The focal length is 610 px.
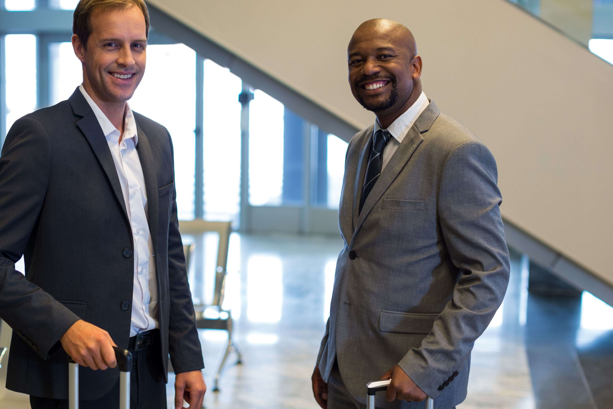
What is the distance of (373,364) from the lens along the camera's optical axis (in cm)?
167

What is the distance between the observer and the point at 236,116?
976cm

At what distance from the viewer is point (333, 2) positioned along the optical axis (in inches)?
139

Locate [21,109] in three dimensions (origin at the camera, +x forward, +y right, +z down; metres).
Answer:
(10.39, -4.90, -1.63)

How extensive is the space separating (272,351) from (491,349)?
1789mm

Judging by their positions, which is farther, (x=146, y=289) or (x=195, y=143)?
(x=195, y=143)

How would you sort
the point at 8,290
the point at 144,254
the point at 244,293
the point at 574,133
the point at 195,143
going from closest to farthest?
the point at 8,290 < the point at 144,254 < the point at 574,133 < the point at 244,293 < the point at 195,143

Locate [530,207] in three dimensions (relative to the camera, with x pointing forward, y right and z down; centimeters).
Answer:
(338, 122, 2)

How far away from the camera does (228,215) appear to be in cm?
1002

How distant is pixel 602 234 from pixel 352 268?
2.18m

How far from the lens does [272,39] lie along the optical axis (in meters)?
3.61

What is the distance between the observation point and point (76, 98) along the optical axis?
147 cm

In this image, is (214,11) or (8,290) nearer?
(8,290)

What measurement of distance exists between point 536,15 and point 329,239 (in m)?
6.43

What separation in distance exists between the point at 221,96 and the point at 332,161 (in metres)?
2.05

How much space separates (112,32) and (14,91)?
10.1m

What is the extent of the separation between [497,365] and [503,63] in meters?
2.38

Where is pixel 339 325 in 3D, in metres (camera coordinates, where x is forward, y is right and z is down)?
(1.73, 0.09, 0.34)

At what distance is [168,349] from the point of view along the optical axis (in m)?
1.63

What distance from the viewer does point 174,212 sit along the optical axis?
1.77 m

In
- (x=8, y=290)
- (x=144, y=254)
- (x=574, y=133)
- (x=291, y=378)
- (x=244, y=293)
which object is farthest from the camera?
(x=244, y=293)

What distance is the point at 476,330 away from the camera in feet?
5.03

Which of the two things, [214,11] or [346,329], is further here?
[214,11]
